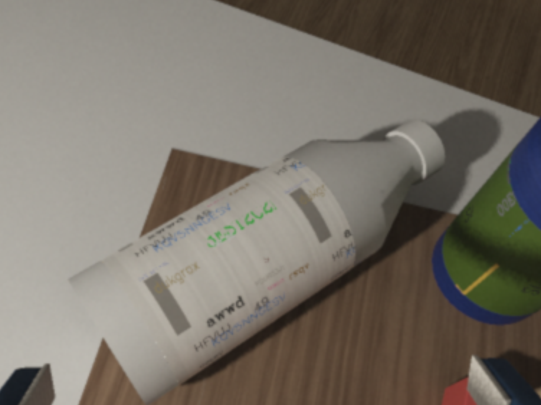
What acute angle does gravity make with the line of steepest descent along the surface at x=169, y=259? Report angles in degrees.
80
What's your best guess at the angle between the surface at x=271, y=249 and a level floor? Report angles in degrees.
24
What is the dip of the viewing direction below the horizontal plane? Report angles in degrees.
59
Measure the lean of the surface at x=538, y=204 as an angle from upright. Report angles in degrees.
0
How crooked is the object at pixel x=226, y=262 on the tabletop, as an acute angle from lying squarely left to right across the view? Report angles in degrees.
36
